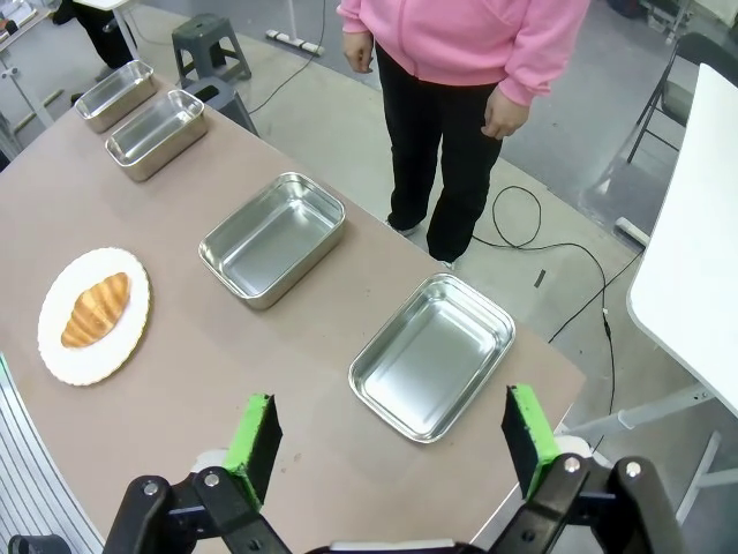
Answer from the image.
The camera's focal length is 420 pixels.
the spot at [488, 65] depth (centimeters): 68
camera proximity the spot at [318, 157] vs the spot at [92, 211]: spot at [92, 211]
depth offset the spot at [514, 207] relative to the spot at [415, 120] (centimeters): 66
range to the spot at [55, 523] (centimeters): 51
depth of the spot at [435, 99] (centimeters): 93
range the spot at [435, 99] to the spot at [514, 207] (centimeters): 93
distance the spot at [488, 65] to the spot at [415, 120] (centimeters): 39
the spot at [55, 523]–the spot at [92, 211] distance (centimeters): 59
